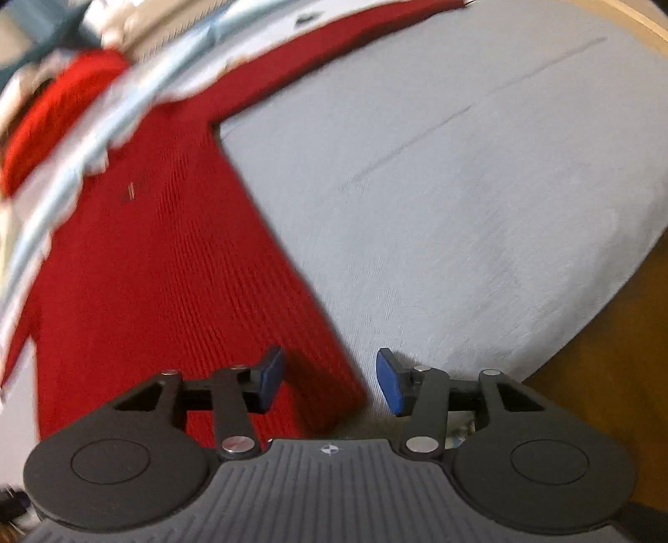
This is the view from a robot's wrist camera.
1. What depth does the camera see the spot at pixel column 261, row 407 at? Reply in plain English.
9.4 centimeters from the camera.
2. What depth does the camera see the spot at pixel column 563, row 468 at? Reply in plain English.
4.1 centimeters from the camera.
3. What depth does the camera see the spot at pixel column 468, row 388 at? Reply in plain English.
8.6 centimeters from the camera.
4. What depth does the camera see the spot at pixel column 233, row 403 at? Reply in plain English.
7.5 centimeters from the camera.
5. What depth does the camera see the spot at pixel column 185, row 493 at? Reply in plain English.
4.1 centimeters from the camera.
